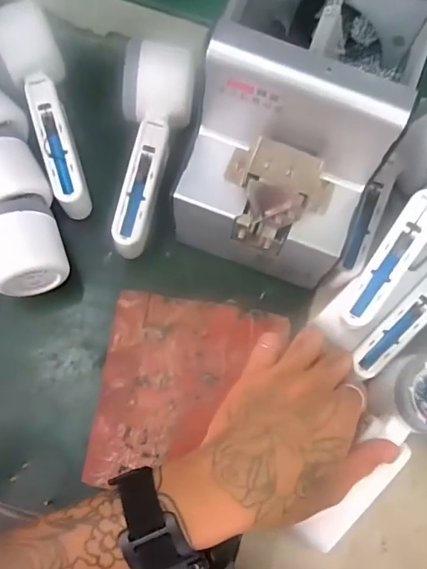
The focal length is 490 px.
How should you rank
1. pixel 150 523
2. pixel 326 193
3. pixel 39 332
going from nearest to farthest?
pixel 150 523 < pixel 326 193 < pixel 39 332

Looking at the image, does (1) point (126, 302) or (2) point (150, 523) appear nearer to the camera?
(2) point (150, 523)

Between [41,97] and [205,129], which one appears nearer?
[205,129]

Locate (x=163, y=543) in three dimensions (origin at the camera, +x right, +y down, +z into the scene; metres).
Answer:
(-0.028, 0.142, 0.248)

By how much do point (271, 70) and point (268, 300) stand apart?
0.166m

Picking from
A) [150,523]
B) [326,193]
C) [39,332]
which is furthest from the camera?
[39,332]

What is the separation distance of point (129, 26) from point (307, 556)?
468 mm

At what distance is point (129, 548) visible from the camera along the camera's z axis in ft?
0.808

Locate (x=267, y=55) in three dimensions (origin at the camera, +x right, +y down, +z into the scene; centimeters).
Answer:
(3.0, -12.5, 30.8)

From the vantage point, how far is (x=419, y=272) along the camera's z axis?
15.11 inches

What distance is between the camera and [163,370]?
0.347 metres

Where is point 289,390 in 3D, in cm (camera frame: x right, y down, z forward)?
(4.8, 6.7, 30.2)

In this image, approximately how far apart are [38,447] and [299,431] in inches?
8.07

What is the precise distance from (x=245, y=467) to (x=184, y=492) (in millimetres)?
38

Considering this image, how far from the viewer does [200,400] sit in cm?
34.1

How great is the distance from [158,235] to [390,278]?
18.3 centimetres

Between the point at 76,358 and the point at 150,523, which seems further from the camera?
the point at 76,358

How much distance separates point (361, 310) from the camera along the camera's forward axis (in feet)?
1.141

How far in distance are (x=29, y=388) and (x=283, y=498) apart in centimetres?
21.7

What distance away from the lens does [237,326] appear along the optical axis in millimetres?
360

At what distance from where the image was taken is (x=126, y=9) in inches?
18.80

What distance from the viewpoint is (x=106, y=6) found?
473 mm

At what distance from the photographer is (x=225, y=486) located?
0.868 feet
